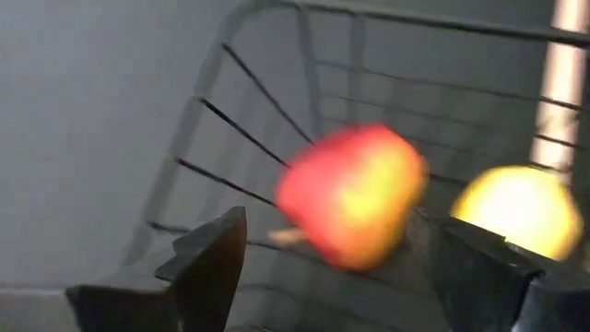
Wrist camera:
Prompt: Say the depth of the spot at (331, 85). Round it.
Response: The spot at (331, 85) sits about 25 centimeters away.

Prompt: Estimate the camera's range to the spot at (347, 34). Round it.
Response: Its depth is about 26 centimeters.

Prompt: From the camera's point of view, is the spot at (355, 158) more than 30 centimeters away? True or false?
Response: False

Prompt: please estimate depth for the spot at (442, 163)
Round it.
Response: Approximately 22 centimeters.

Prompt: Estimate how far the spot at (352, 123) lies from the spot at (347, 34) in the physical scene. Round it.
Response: I'd say 8 centimeters.

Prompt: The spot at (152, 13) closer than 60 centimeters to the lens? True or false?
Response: True

